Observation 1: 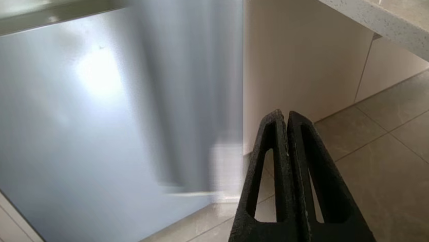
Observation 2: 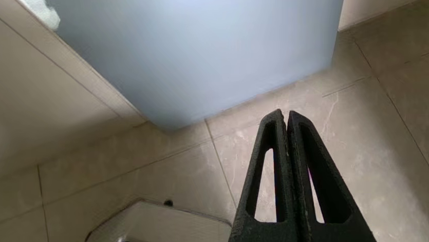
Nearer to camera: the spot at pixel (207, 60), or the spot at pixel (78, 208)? the spot at pixel (207, 60)
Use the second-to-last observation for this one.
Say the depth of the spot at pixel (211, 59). 85.0 centimeters
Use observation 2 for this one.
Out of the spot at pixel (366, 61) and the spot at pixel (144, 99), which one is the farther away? the spot at pixel (366, 61)
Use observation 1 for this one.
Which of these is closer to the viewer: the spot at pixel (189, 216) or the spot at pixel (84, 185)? the spot at pixel (84, 185)
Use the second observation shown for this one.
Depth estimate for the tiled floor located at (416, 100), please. 107.4 centimeters
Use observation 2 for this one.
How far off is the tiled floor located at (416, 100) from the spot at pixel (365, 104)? 17.6 centimeters
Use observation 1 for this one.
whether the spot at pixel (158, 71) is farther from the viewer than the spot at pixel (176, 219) no
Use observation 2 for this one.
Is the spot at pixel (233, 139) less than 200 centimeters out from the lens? yes
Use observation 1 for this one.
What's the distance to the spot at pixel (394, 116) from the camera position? 157.8 centimeters
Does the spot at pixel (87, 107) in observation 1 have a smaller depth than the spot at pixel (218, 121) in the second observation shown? yes
